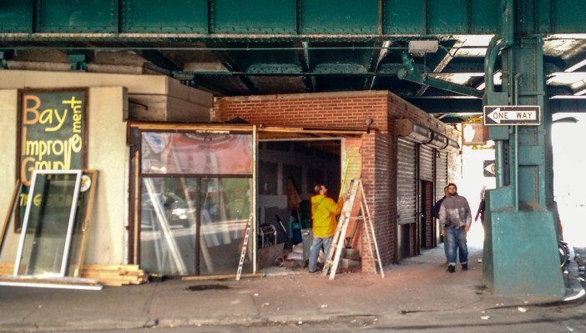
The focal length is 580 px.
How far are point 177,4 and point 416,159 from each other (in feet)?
27.8

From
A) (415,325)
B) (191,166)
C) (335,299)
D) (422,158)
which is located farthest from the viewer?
(422,158)

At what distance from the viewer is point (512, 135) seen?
33.3 feet

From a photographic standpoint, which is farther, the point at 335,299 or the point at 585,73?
the point at 585,73

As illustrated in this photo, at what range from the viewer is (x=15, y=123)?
11.1m

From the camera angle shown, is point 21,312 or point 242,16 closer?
point 21,312

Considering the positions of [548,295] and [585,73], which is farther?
[585,73]

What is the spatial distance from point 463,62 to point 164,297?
829cm

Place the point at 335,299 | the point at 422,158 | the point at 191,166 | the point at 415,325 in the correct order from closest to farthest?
the point at 415,325 < the point at 335,299 < the point at 191,166 < the point at 422,158

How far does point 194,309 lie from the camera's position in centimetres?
877

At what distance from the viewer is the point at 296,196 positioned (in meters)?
16.7

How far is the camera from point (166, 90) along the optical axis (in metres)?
11.8

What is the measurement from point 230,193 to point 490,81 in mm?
5372

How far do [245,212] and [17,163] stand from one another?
14.7ft

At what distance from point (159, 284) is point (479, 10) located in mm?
7788

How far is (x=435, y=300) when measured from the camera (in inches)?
372

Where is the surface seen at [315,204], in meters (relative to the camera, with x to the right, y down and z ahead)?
(0.49, 0.82, 12.23)

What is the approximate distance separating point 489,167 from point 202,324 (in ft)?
20.9

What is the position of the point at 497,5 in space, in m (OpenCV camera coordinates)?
(3.75, -2.94, 10.52)

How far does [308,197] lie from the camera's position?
59.6 ft

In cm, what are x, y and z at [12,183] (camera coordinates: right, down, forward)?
(-543, 32, 1112)

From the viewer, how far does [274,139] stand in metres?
13.2

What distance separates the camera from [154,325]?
26.2 feet
